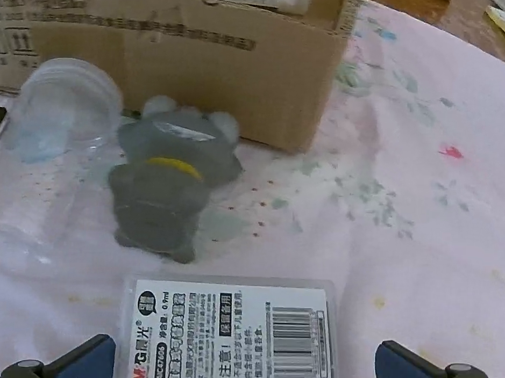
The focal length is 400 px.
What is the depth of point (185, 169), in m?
0.15
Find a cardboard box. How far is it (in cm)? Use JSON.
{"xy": [154, 42], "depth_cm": 15.7}
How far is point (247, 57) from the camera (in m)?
0.15
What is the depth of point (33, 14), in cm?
15.0
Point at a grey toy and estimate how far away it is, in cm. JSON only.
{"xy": [170, 171], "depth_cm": 15.0}
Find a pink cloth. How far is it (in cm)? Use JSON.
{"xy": [423, 203], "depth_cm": 20.4}
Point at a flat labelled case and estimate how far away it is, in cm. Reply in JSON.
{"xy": [229, 342], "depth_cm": 15.6}
